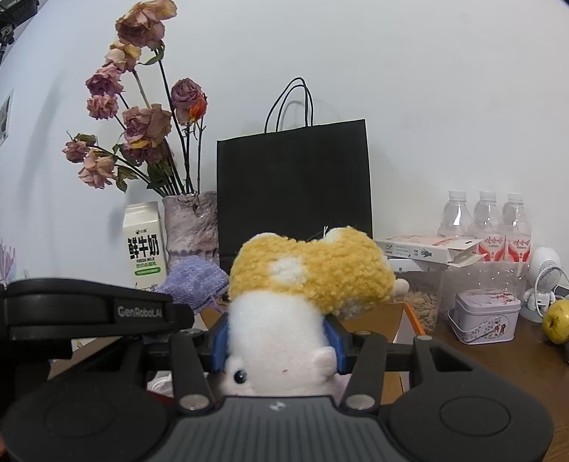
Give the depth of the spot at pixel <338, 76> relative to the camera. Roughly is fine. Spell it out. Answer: four hundred eighty-six millimetres
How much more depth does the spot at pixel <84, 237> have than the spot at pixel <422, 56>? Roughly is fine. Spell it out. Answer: three hundred fifty-five millimetres
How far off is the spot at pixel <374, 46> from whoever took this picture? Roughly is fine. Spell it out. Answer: four hundred fifty-two millimetres
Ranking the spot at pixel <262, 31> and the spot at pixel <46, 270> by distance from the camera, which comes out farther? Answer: the spot at pixel <46, 270>
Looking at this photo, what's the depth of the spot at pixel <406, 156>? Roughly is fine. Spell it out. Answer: four hundred seventy millimetres
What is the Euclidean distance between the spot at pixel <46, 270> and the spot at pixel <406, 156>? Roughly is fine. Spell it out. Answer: one thousand four hundred two millimetres
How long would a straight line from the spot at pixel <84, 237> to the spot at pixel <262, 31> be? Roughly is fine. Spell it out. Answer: eight hundred twenty-two millimetres
